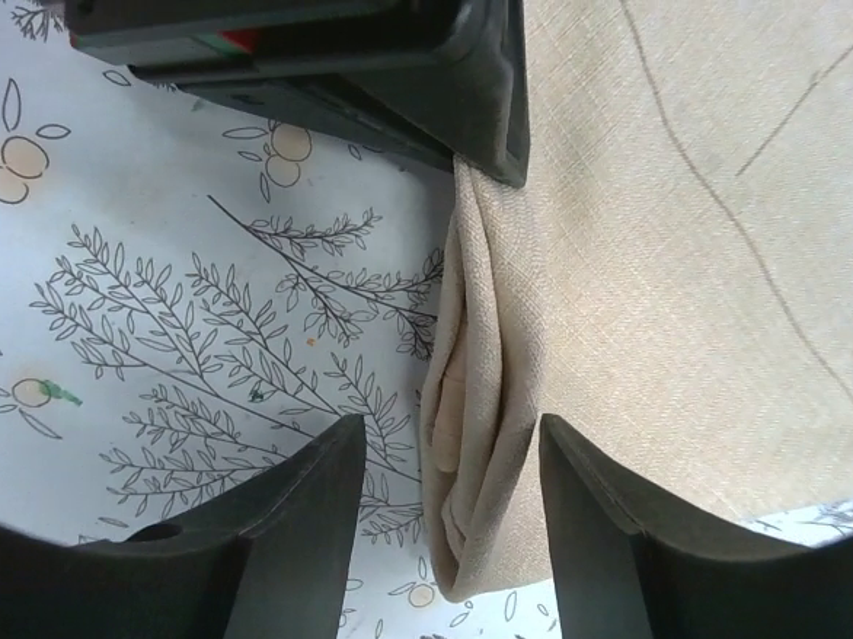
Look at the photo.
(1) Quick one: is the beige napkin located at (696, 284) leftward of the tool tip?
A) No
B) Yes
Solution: A) No
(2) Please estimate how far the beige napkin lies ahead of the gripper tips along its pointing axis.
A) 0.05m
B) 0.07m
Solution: A) 0.05m
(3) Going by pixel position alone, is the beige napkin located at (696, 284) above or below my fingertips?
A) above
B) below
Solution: A) above
